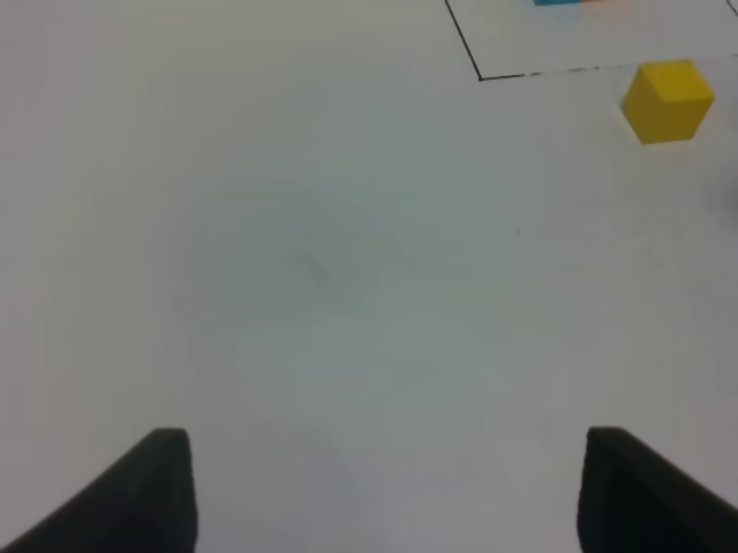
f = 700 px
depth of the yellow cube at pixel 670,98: 450 mm
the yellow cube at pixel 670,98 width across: 58 mm
